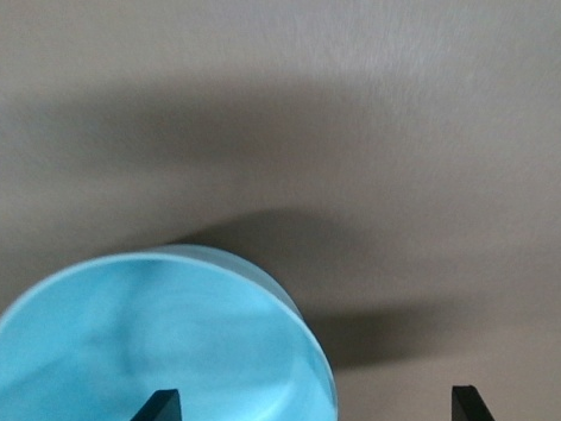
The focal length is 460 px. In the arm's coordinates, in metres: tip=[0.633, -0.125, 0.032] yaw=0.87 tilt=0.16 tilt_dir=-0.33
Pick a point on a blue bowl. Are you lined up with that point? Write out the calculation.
Blue bowl: pixel (119, 371)
Where the gripper would land: (317, 367)
Error right in the picture ≈ -0.086 m
Error up in the picture ≈ -0.010 m
Picture right, in the arm's axes = (cos(yaw), sin(yaw)) = (cos(0.87), sin(0.87)) = (0.645, 0.764)
Picture up, in the arm's axes = (-sin(yaw), cos(yaw)) = (-0.764, 0.645)
Move = error right × picture right + error up × picture up = -0.086 × (0.645, 0.764) + (-0.010) × (-0.764, 0.645) = (-0.048, -0.072) m
Target = tip + move = (0.633, -0.125) + (-0.048, -0.072) = (0.585, -0.197) m
Distance to move = √((-0.048)² + (-0.072)²) = 0.087 m
Lined up (within 0.02 m)? 0.087 ≥ 0.02, so no
